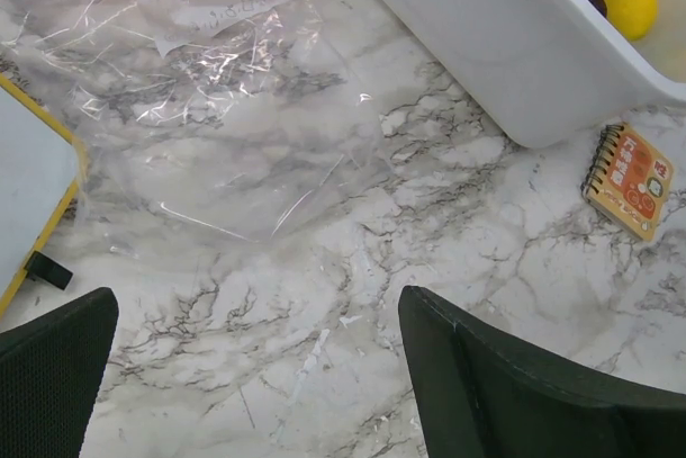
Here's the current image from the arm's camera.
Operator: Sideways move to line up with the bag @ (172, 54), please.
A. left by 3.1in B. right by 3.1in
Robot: A
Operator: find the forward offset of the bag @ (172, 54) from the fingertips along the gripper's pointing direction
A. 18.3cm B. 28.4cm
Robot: B
